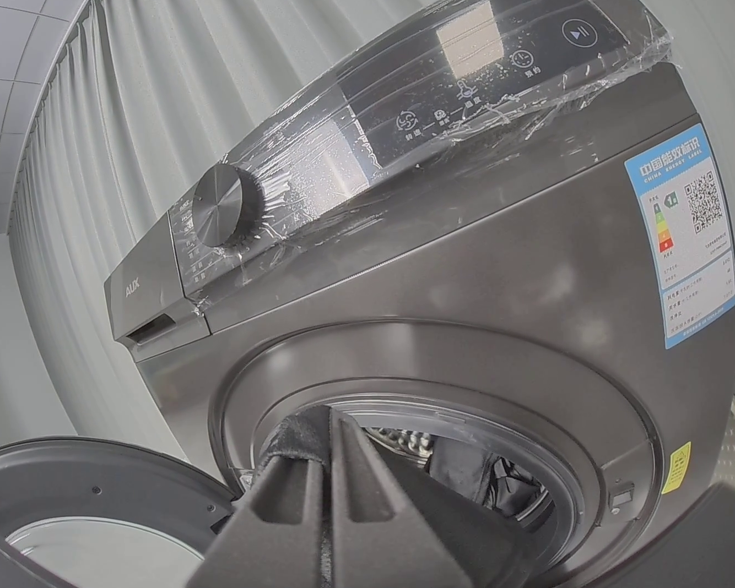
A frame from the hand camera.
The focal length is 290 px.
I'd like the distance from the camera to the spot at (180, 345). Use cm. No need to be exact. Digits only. 25
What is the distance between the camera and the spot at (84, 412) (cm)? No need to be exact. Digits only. 172
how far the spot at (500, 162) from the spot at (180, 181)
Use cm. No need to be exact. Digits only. 101
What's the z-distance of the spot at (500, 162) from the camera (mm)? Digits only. 129
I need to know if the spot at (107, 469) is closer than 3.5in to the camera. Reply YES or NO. NO.
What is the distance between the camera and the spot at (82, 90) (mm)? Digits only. 848
